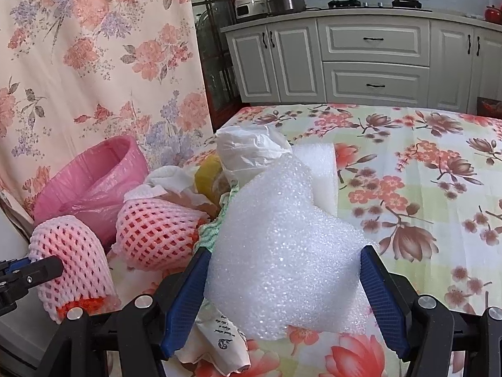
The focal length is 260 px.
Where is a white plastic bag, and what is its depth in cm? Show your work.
Position in the image: (246, 150)
Edges: (221, 164), (271, 129)
Apparent span = sqrt((271 - 221)^2 + (164 - 129)^2) = 61 px
Actual span: about 5.5 cm
Distance = focal length * actual span / apparent span = 260 * 5.5 / 61 = 23.4 cm
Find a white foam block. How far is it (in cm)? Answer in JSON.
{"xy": [285, 262], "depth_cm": 9.9}
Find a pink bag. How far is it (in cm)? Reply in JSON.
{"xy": [69, 193], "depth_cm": 39.3}
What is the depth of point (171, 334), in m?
0.061
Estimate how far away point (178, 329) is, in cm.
6.8
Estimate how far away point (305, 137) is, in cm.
42.2
